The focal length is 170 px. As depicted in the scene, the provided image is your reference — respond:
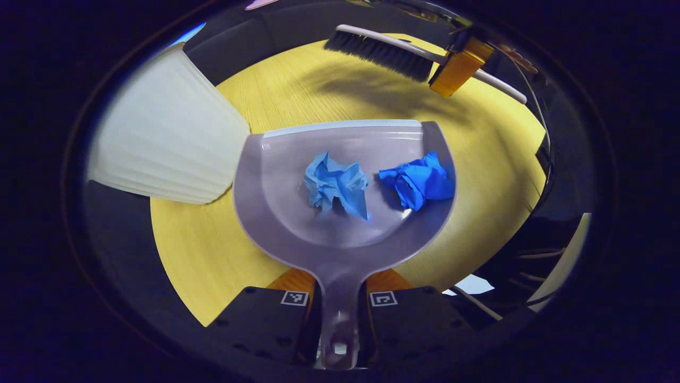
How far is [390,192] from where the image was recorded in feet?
0.467

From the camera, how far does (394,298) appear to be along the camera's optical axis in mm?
69

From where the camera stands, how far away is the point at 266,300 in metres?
0.066

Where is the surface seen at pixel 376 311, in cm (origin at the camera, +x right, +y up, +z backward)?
(1.7, -6.2, -6.0)

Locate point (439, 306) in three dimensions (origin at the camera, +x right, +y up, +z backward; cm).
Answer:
(4.9, -6.2, -5.4)

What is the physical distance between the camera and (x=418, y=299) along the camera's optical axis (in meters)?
0.064

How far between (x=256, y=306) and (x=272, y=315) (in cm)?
1.1

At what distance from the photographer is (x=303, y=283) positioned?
93 millimetres

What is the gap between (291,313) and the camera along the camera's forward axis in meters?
0.058

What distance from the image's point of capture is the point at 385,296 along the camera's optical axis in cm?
7.1

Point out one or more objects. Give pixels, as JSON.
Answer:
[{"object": "broom", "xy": [380, 50]}, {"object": "yellow wood-grain bench", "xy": [494, 175]}, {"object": "ribbed white garbage bin", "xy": [164, 143]}, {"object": "lilac dustpan", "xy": [276, 202]}]

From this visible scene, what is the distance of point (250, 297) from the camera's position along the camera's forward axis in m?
0.066
